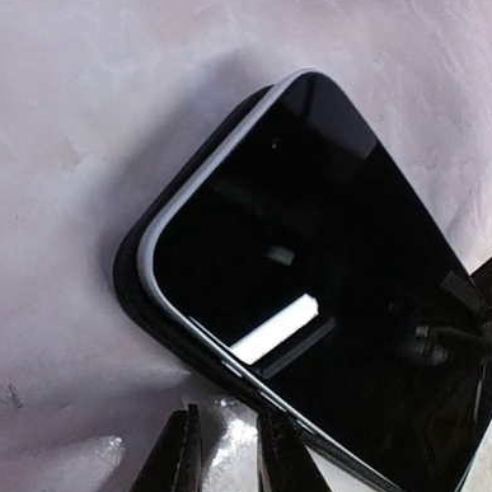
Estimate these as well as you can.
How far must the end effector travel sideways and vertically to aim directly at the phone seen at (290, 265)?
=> right 1.5 cm and up 2.9 cm
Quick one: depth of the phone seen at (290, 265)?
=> 10.4 cm
